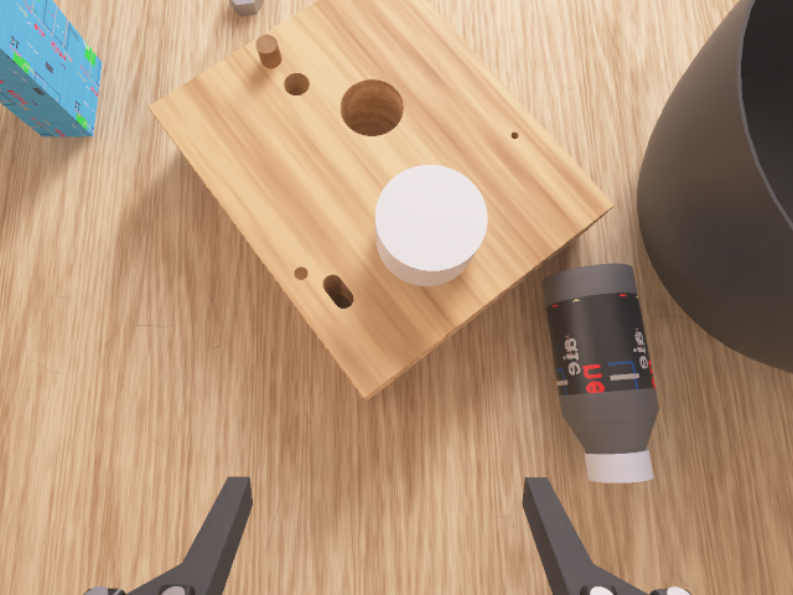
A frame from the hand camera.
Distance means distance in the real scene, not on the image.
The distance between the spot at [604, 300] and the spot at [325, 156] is 158 mm.
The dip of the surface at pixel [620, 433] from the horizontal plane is 29 deg.
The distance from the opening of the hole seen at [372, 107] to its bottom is 42 mm.
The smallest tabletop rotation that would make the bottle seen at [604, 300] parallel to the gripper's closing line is 85 deg.
